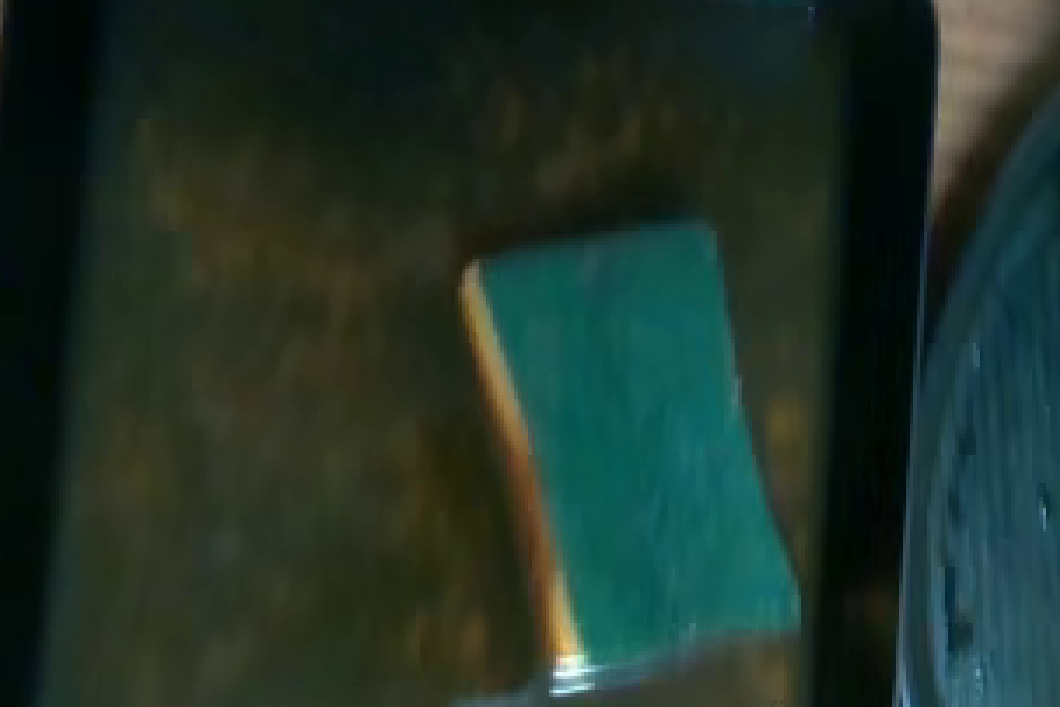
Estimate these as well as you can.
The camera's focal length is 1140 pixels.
Input: For a two-finger grasp, how wide is the sponge at (596, 309)? Reply in plain English.
Output: The sponge at (596, 309): about 0.050 m.
Input: Could you tell me how long the sponge at (596, 309) is in the real world? Reply in plain English.
Output: It's about 0.089 m long.
Input: Report the point-to-point distance between the rectangular black tray at (379, 61) and the sponge at (596, 309). Reply in plain English.
Output: The distance is about 0.079 m.
